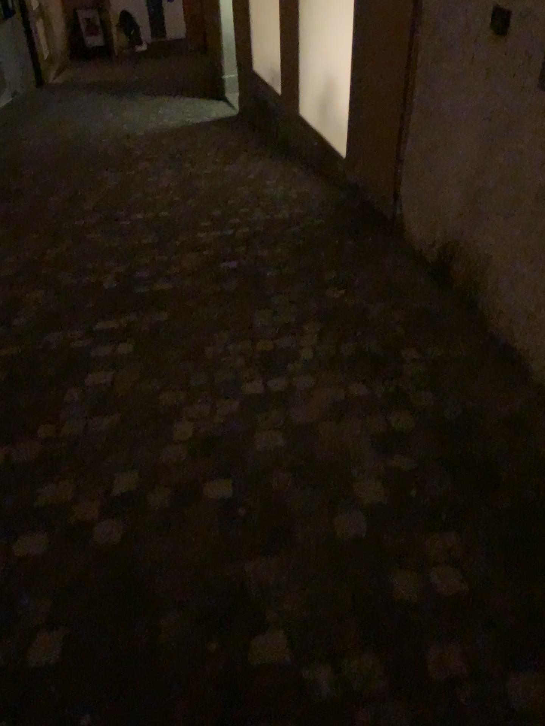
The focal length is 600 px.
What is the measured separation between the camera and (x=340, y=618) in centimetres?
137

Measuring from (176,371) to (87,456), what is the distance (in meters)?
0.53

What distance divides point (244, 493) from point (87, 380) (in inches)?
35.2

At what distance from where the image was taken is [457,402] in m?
2.04

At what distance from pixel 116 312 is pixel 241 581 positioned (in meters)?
1.64

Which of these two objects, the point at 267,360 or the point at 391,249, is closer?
the point at 267,360

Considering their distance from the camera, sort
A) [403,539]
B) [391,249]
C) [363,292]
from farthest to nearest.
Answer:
[391,249]
[363,292]
[403,539]

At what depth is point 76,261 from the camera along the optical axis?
3389 millimetres

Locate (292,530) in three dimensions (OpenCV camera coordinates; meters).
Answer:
(0.06, 0.47, 1.61)

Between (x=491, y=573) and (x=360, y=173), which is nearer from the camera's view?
(x=491, y=573)

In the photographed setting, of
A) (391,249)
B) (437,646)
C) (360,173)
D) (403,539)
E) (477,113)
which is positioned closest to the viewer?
(437,646)

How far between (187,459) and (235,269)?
1.48 m

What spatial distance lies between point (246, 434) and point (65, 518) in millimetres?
599

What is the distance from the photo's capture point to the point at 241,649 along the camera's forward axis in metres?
1.31

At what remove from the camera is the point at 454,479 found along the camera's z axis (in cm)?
173

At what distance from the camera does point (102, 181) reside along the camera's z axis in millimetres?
4844

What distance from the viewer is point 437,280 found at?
2793mm

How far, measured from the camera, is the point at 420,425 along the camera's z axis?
1.95m

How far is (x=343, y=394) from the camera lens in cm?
212

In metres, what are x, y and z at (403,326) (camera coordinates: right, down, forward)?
(0.55, -0.12, 2.52)

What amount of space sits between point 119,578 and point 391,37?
3.20 metres

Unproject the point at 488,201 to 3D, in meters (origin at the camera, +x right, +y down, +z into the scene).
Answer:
(0.82, -0.58, 2.29)

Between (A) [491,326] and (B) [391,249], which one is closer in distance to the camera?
(A) [491,326]
